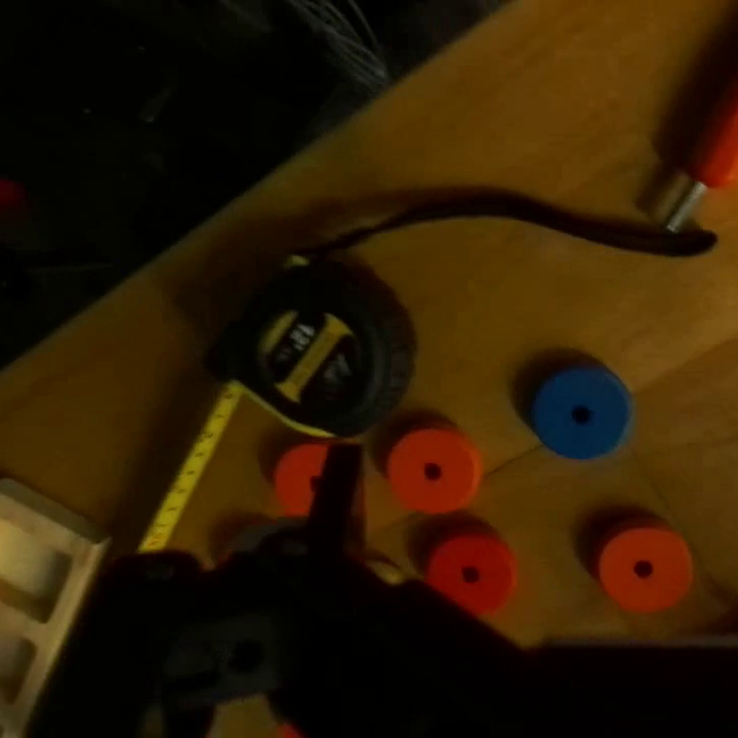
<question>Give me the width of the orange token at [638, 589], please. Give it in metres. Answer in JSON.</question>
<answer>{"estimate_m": 0.038}</answer>
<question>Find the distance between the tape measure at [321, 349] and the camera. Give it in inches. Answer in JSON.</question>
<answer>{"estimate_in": 10.6}</answer>
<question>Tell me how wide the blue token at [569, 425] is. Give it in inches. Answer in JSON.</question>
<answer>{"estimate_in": 1.5}</answer>
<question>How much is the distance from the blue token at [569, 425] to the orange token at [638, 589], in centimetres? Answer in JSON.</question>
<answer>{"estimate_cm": 7.5}</answer>
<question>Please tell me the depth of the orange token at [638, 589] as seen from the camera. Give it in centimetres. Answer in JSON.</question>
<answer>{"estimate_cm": 30.3}</answer>
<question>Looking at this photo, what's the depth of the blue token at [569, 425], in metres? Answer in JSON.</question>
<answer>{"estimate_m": 0.289}</answer>
